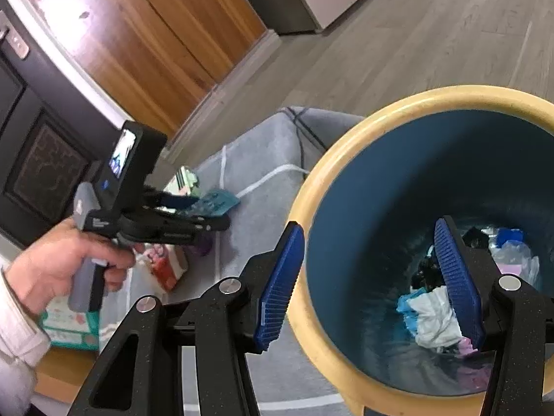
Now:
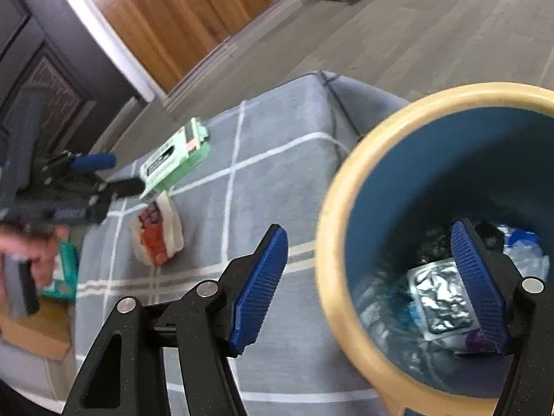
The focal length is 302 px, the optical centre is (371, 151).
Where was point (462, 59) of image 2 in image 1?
[435, 69]
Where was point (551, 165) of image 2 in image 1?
[511, 159]
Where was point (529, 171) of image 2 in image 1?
[494, 168]
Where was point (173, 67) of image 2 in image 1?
[167, 121]
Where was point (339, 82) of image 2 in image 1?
[308, 114]
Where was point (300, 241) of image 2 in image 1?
hidden
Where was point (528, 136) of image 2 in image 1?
[480, 134]
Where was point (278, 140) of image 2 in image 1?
[254, 176]
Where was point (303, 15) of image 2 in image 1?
[283, 53]
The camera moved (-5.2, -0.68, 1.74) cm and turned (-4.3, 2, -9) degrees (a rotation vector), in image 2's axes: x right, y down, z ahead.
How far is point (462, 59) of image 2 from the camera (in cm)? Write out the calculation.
In image 1: (435, 69)
Lens distortion: too large to triangulate
Estimated depth ≈ 66.2 cm
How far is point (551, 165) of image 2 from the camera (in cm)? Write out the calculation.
In image 1: (511, 159)
Lens distortion: too large to triangulate
Estimated depth ≈ 26.0 cm
